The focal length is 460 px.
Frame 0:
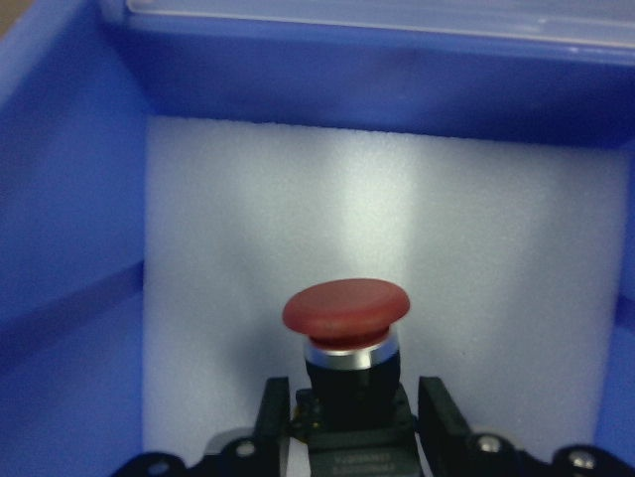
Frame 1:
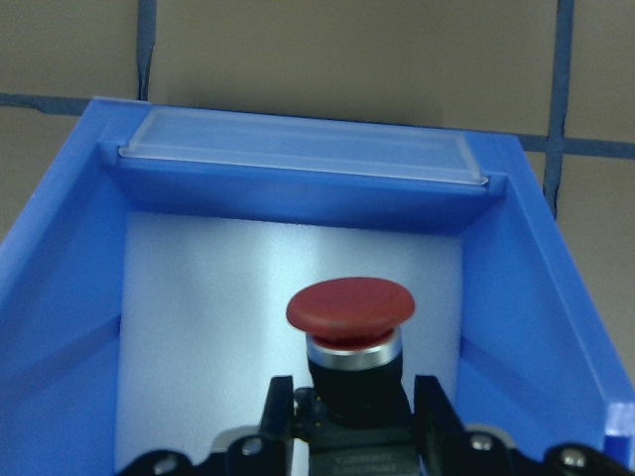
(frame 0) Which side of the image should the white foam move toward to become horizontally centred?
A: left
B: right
A
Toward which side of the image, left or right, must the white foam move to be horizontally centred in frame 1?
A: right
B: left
A
